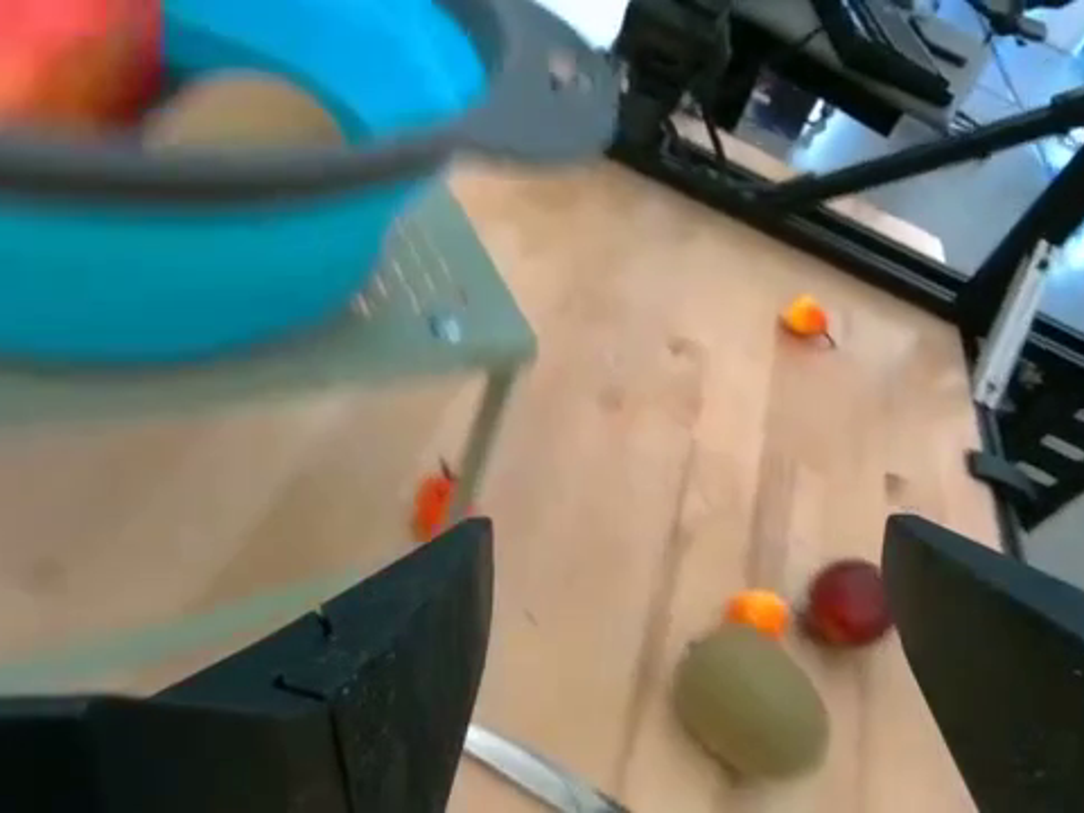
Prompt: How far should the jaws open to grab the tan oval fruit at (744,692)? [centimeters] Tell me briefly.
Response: The tan oval fruit at (744,692): about 7.0 centimetres.

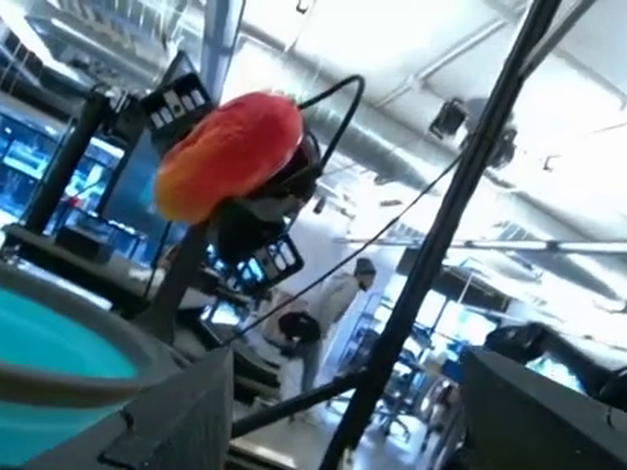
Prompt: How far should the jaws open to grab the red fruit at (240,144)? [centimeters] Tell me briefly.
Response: The red fruit at (240,144): about 5.1 centimetres.

